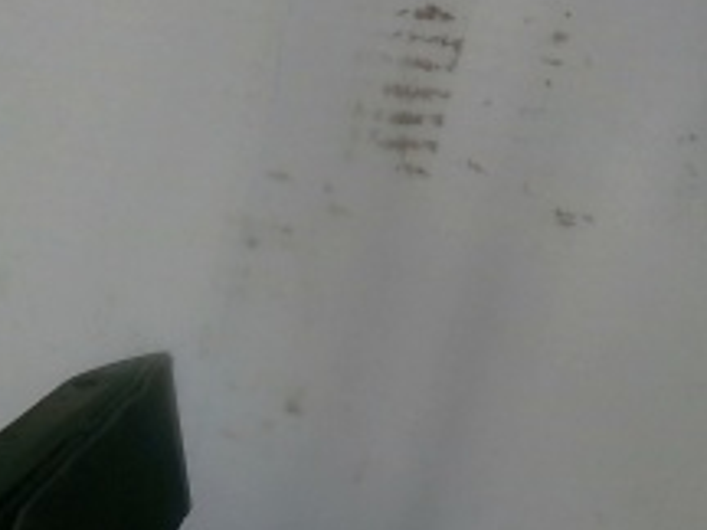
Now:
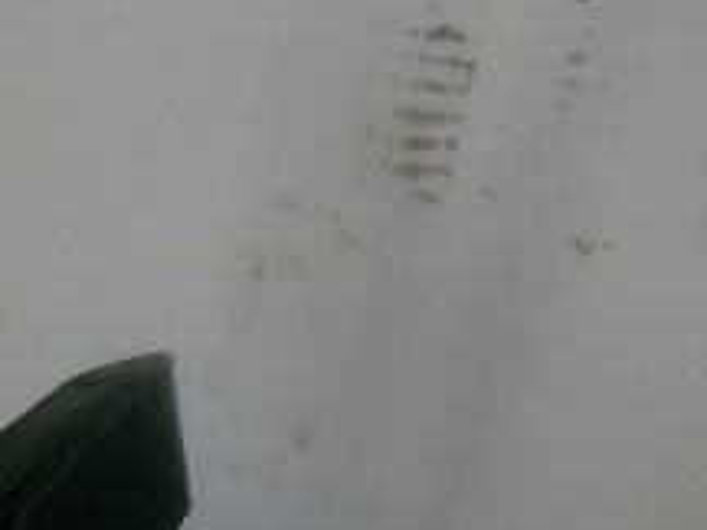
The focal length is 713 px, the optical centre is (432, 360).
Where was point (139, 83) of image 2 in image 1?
[136, 58]
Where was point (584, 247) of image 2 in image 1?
[565, 218]
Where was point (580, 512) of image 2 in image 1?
[561, 473]
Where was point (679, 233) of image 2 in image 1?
[655, 206]
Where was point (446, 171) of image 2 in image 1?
[434, 146]
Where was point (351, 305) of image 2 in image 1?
[342, 275]
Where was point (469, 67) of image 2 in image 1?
[456, 45]
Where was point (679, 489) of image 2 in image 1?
[654, 451]
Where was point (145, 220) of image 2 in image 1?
[141, 192]
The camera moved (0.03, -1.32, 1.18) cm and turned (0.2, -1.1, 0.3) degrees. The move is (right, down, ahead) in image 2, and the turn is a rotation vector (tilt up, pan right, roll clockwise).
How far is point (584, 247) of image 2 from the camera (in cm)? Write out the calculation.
Same point in image 1: (565, 218)
Lens distortion: small
With the camera's turn undone = (565, 218) rotated by (-0.2, 1.1, -0.3) degrees = (578, 219)
Parallax in y = 219 - 247 = -28 px
Pixels from centre = 219 - 360 = -141 px
Depth = (focal length * move down - pixels from centre * move ahead) / parallax = (713 * (-1.32) - (-141) * 1.18) / (-28) = (-941.16 - (-166.38)) / (-28) = -774.78 / (-28) = 27.7 cm
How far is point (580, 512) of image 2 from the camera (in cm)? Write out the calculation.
Same point in image 1: (561, 473)
Lens distortion: small
With the camera's turn undone = (561, 473) rotated by (-0.2, 1.1, -0.3) degrees = (576, 475)
Parallax in y = 475 - 512 = -37 px
Pixels from centre = 475 - 360 = 115 px
Depth = (focal length * move down - pixels from centre * move ahead) / parallax = (713 * (-1.32) - 115 * 1.18) / (-37) = (-941.16 - 135.7) / (-37) = -1076.86 / (-37) = 29.1 cm
